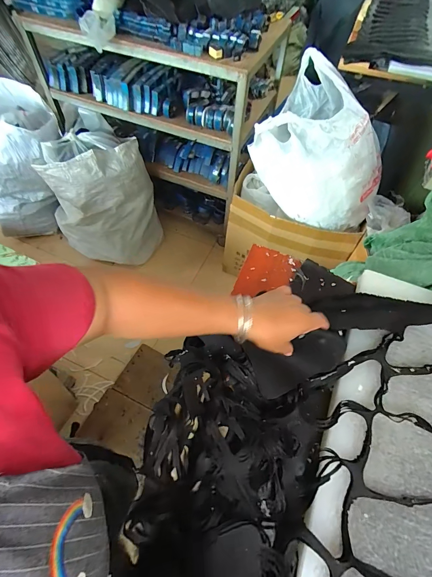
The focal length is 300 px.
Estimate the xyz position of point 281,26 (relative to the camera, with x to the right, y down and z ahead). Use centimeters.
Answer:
(29.6, -118.7, 136.4)

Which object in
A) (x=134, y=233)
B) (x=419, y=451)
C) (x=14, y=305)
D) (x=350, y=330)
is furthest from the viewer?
(x=134, y=233)

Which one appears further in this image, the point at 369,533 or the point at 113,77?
the point at 113,77

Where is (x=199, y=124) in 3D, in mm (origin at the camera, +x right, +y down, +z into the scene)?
(-74, -740, 1361)

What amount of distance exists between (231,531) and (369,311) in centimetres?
39.5

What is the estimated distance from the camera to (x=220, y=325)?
15.86 inches

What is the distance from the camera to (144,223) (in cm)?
178.4

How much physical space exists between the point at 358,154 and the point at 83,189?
117.5 centimetres

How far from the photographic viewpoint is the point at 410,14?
4.159ft

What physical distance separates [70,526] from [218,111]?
1.44m

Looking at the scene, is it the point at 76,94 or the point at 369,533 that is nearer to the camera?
the point at 369,533

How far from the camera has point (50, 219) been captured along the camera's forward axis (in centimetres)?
173.4

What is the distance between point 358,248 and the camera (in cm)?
131.6

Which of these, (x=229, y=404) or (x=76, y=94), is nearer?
(x=229, y=404)

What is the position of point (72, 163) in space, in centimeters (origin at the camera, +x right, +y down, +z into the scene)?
(-63.7, -55.4, 133.3)

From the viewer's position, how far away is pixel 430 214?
2.166ft

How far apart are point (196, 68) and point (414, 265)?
1.03 metres

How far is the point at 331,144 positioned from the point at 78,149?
1119 millimetres

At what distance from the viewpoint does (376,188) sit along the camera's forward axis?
1.29m

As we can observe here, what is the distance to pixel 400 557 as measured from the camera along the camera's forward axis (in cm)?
37.2

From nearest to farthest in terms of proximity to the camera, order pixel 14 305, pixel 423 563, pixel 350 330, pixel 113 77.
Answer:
pixel 14 305, pixel 423 563, pixel 350 330, pixel 113 77

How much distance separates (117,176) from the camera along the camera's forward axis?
1442mm

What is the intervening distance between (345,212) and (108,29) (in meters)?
1.15
